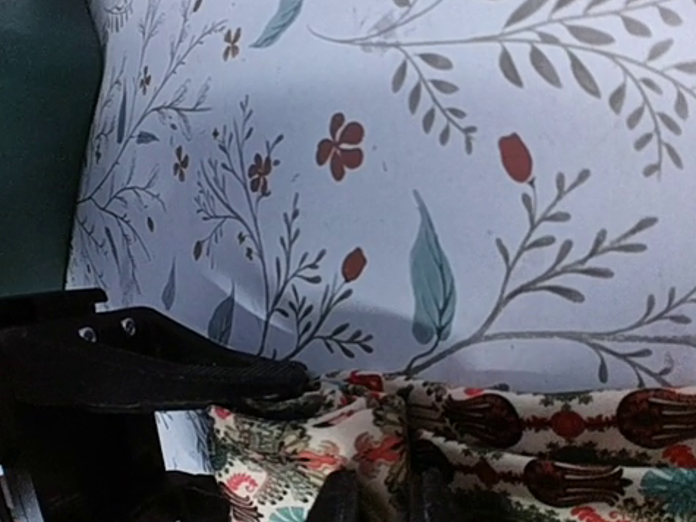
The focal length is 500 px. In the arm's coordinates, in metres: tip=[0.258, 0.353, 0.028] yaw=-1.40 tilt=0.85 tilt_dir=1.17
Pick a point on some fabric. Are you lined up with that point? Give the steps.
Fabric: pixel (649, 486)
Going straight down, the gripper lands at: (436, 459)
Gap right in the image ≈ 0.050 m
Gap up in the image ≈ 0.013 m (as if seen from straight overhead; perspective puts the point's pixel below the landing spot)
Image right, in the arm's axes = (cos(yaw), sin(yaw)) = (cos(-1.40), sin(-1.40)) = (0.170, -0.985)
Image up, in the arm's axes = (-sin(yaw), cos(yaw)) = (0.985, 0.170)
Move = gap right × image right + gap up × image up = 0.050 × (0.170, -0.985) + 0.013 × (0.985, 0.170) = (0.021, -0.047) m
Goal = tip + move = (0.258, 0.353) + (0.021, -0.047) = (0.279, 0.306) m
Distance to move = √(0.021² + (-0.047)²) = 0.051 m
Lined up (within 0.02 m)? 0.051 ≥ 0.02, so no
